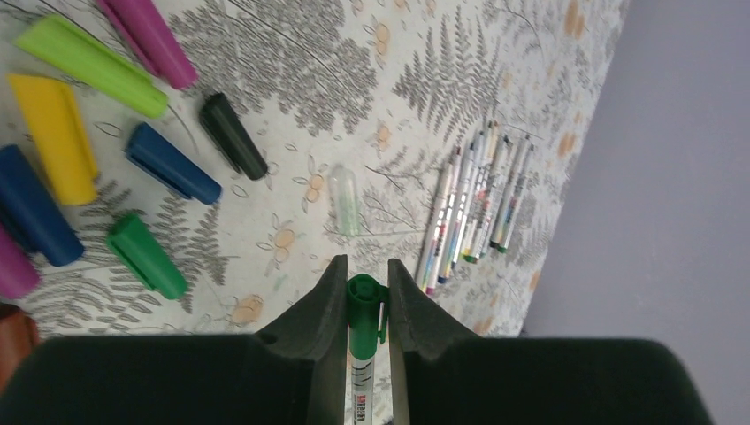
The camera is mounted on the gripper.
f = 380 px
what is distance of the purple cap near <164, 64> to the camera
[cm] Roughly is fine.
about 14 cm
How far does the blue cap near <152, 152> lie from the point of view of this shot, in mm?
about 140 mm
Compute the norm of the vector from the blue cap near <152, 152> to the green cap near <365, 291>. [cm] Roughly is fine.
about 9 cm
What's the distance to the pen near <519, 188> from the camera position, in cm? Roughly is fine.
about 45 cm
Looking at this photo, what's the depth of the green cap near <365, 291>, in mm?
about 129 mm
